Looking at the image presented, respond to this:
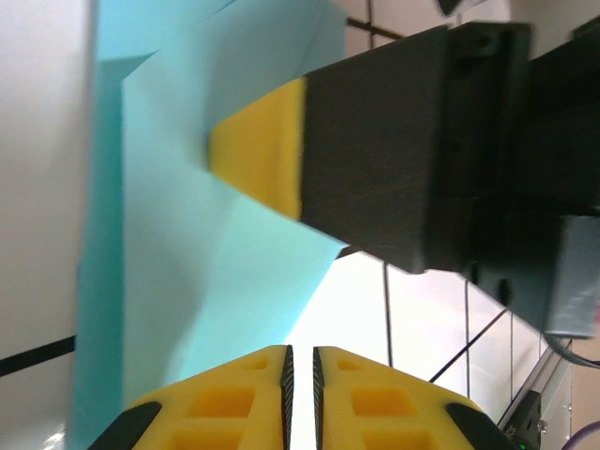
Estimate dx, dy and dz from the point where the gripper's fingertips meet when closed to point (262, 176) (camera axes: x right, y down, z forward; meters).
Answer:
(-0.011, -0.047, 0.003)

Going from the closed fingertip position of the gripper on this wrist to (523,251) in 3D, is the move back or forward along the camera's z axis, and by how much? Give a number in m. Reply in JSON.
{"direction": "back", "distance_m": 0.017}

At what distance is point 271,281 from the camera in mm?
138

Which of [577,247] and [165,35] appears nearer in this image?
[577,247]

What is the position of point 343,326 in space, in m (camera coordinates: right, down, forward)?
(0.021, 0.045, 0.168)

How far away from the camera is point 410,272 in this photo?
0.299 ft

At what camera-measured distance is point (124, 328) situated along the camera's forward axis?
10.1 cm

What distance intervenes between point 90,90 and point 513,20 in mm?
333

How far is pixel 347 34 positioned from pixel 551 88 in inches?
3.99

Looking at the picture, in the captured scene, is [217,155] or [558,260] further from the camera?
[217,155]

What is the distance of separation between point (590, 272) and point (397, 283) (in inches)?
5.21

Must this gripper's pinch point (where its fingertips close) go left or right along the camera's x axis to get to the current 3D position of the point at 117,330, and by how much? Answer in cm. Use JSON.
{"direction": "left", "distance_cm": 5.1}

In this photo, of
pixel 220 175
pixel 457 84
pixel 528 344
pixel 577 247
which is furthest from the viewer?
pixel 528 344

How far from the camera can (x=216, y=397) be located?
7.2cm

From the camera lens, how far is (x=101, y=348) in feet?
0.320

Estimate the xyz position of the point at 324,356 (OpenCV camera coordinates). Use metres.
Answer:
(0.006, 0.029, 0.082)

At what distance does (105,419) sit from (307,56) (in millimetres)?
139

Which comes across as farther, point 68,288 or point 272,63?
point 272,63

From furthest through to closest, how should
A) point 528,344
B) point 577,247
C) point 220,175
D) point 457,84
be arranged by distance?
point 528,344 > point 220,175 > point 457,84 > point 577,247

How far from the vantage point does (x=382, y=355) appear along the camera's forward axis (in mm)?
192

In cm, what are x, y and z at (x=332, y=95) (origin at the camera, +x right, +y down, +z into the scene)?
(0.8, -3.1, 8.7)

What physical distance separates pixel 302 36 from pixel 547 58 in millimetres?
88

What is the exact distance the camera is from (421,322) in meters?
0.219

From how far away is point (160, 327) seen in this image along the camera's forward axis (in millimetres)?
109

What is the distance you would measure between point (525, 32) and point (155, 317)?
120 mm

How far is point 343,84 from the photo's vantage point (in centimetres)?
8.6

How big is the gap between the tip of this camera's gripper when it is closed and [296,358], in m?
0.058
